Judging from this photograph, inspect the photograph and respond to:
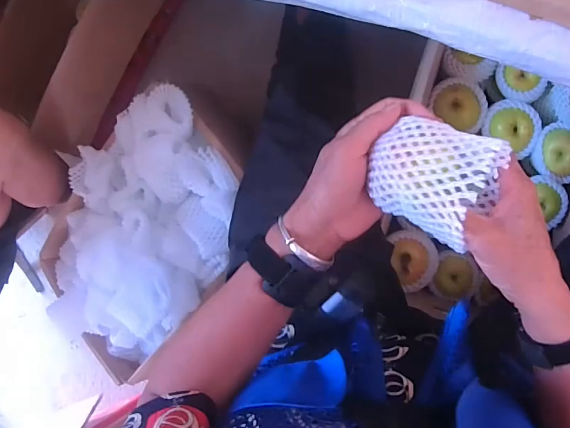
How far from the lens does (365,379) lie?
0.322 metres

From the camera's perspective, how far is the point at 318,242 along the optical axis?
323 mm

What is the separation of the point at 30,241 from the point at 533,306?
1160mm

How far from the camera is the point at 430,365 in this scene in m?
0.320

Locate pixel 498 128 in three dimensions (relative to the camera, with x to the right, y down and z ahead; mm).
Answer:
(293, -118, 541)

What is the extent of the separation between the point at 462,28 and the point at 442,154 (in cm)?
14.1

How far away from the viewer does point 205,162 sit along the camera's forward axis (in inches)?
21.73

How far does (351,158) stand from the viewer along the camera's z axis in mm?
304

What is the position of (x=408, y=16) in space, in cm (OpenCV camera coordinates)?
(10.2, -17.1, 33.6)

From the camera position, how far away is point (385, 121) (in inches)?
11.98

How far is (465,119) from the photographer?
1.782ft

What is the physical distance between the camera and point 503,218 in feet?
0.856

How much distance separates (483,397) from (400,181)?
16.9 centimetres

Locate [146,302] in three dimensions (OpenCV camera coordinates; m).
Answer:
(-0.190, 0.118, 0.559)

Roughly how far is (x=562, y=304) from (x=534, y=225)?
61 millimetres

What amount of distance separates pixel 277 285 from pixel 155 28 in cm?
75.2

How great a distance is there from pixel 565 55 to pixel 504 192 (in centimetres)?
15.2

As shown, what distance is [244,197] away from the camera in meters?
0.530
